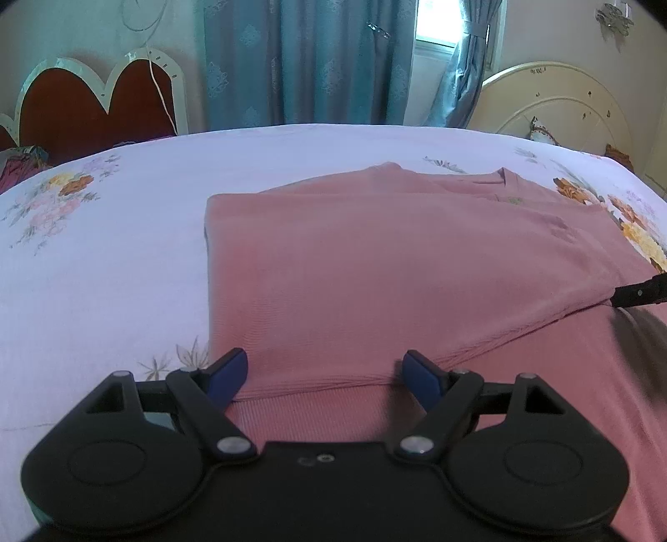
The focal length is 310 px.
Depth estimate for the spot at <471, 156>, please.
37 centimetres, roughly.
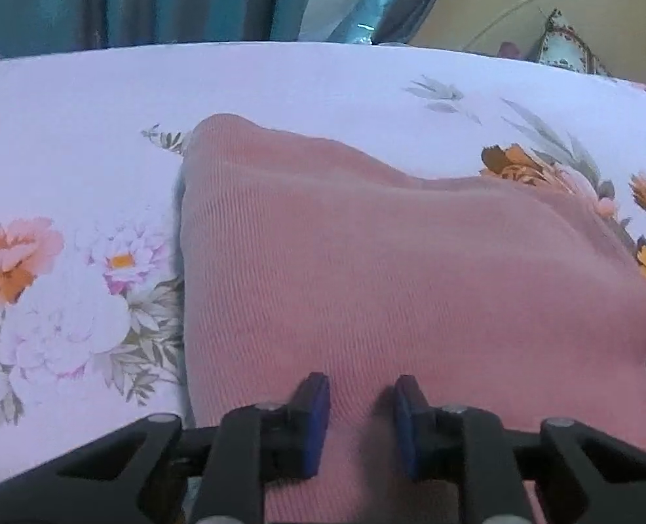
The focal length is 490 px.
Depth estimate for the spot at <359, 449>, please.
15 centimetres, roughly.
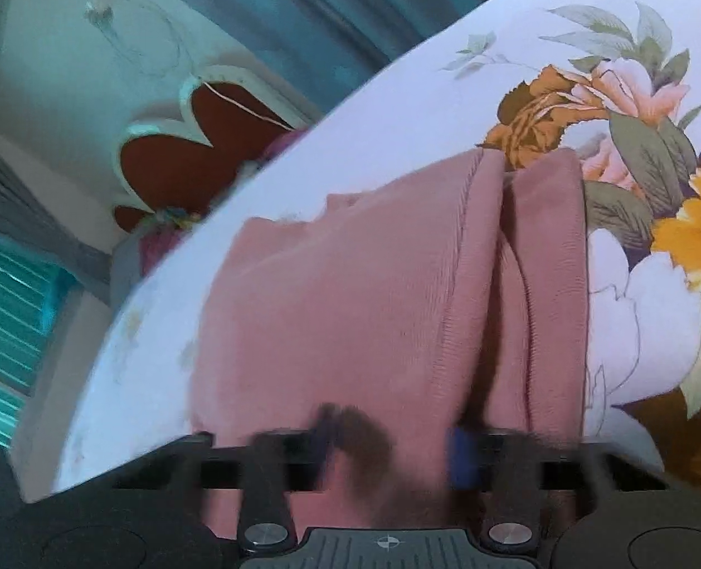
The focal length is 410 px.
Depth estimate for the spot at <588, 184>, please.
16 centimetres, roughly.
